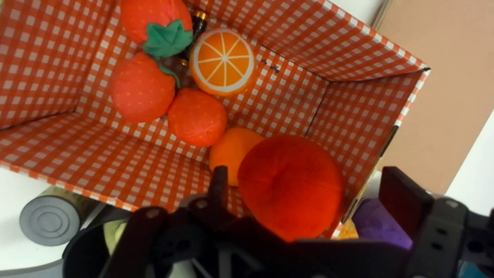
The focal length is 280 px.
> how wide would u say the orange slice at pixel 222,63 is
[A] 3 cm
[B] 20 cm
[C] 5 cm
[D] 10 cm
[C] 5 cm
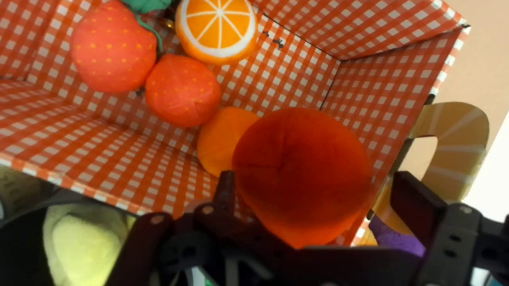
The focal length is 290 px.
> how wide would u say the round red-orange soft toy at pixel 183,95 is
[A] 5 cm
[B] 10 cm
[A] 5 cm
